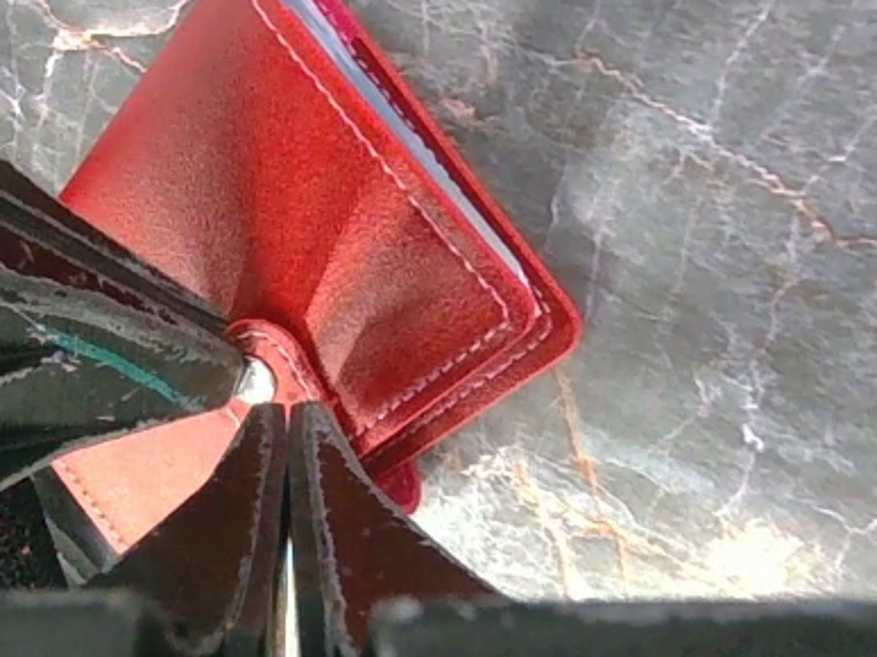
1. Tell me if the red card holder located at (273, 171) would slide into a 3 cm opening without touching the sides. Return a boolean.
False
